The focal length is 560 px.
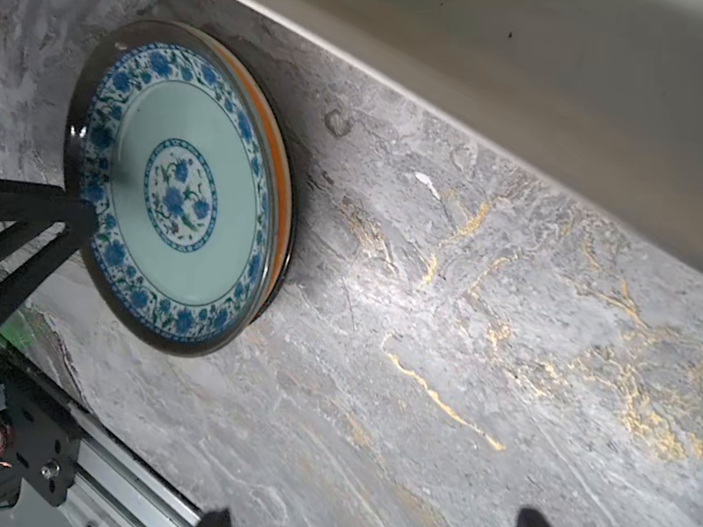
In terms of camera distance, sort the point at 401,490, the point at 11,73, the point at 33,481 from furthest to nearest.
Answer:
the point at 33,481, the point at 11,73, the point at 401,490

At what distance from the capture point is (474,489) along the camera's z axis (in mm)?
260

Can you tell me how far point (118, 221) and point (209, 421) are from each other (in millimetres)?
122

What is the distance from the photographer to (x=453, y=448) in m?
0.260

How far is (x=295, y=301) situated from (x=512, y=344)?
0.112m

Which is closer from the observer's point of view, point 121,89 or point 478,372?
point 478,372

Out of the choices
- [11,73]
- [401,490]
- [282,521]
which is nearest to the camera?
[401,490]

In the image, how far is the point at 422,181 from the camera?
9.39 inches

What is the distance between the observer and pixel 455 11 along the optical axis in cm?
21.3

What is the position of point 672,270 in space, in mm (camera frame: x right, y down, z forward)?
(117, 2, 198)

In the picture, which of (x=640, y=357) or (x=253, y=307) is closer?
(x=640, y=357)

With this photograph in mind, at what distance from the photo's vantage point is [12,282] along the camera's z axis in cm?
25.3

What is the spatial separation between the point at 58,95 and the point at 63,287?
0.120 meters

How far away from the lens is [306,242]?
0.276 meters

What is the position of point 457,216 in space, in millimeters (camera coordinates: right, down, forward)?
(45, -19, 234)

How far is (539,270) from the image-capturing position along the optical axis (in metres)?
0.222

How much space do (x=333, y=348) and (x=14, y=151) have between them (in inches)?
10.45

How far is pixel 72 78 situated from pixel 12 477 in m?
0.301

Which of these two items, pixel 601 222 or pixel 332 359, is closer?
pixel 601 222

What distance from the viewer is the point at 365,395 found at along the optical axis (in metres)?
0.279

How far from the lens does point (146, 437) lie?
0.375 metres

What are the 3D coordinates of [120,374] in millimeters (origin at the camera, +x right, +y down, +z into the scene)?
(-151, 67, 375)
